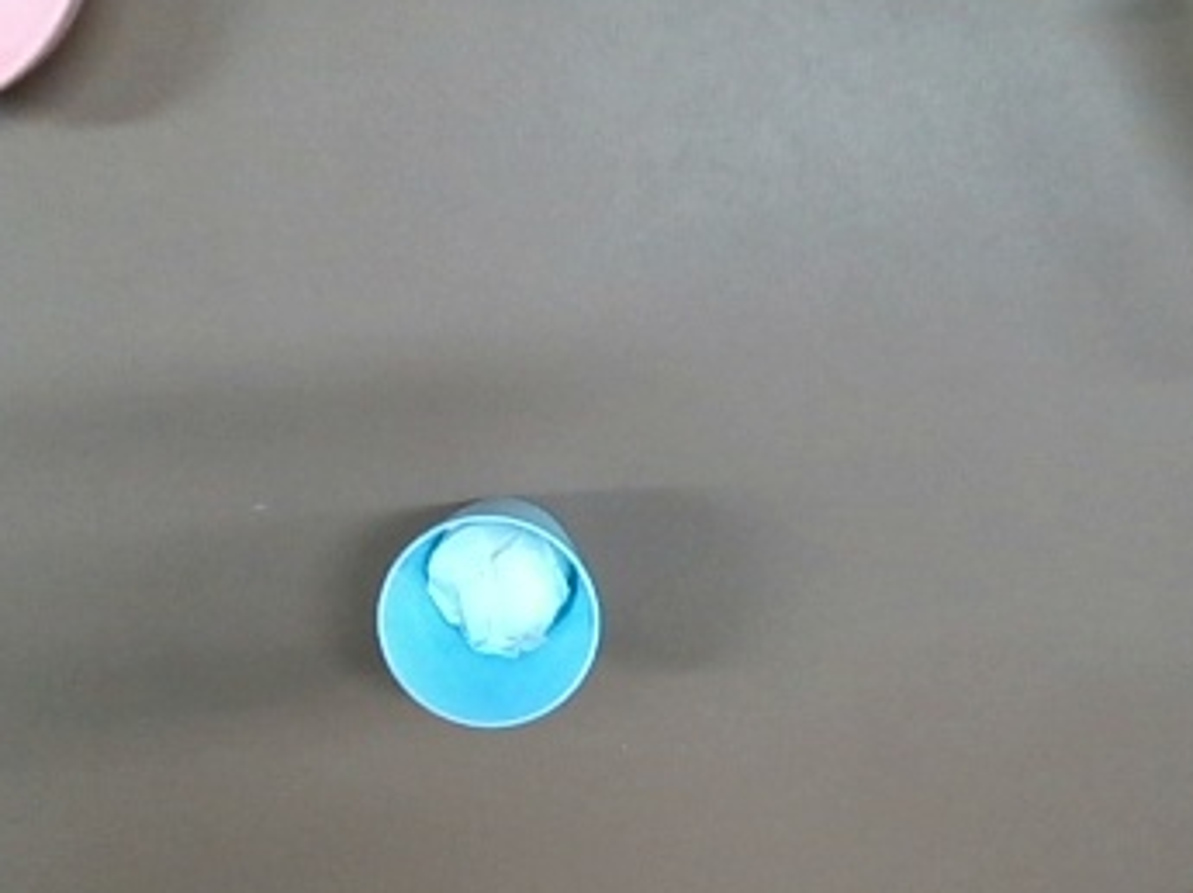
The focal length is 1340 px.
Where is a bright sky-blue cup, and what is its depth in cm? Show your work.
Pixel: (478, 690)
Edges: (393, 667), (585, 571)
Span in pixels = √((585 - 393)² + (667 - 571)²) = 215 px
True span ≈ 8.5 cm
Distance = focal length × true span / span in pixels = 1340 × 8.5 / 215 = 53.0 cm
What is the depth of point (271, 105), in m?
0.497
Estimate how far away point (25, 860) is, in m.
0.576
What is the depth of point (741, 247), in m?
0.515
